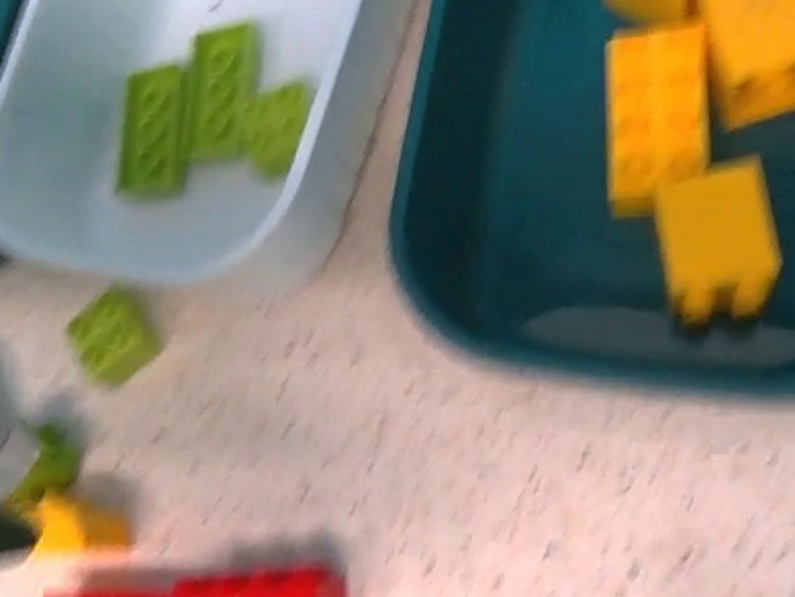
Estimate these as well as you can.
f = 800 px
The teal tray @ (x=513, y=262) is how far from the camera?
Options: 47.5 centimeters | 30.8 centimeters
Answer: 30.8 centimeters
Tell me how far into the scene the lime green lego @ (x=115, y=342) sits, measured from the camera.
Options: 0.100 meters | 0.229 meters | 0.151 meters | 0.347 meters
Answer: 0.347 meters
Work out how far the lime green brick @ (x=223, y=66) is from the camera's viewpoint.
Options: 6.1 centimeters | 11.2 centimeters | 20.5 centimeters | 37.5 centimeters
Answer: 37.5 centimeters
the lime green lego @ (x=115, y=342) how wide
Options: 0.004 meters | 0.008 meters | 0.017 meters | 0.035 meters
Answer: 0.035 meters
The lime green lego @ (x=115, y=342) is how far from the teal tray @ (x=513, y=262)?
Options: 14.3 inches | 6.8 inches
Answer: 6.8 inches
